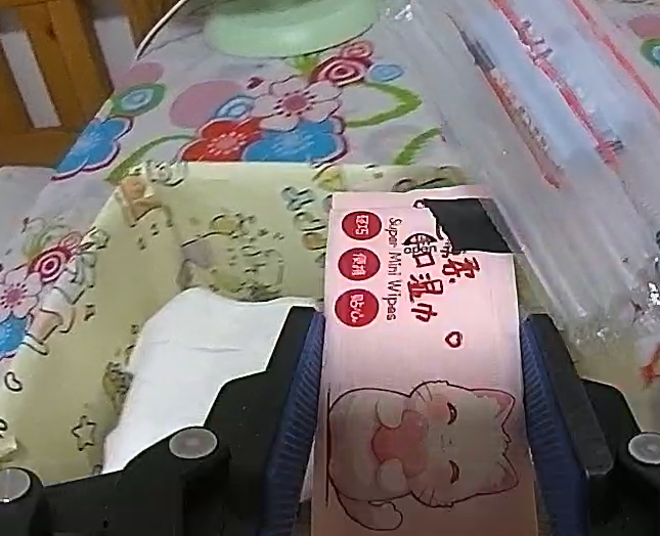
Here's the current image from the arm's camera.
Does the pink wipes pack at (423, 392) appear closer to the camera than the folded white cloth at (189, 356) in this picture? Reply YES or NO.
YES.

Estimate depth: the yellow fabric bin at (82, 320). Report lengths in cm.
22.3 cm.

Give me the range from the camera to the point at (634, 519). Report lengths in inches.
2.8 in.

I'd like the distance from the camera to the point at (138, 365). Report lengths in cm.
22.0 cm.

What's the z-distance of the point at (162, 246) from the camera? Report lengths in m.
0.273 m.

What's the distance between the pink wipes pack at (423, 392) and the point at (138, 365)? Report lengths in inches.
5.4 in.

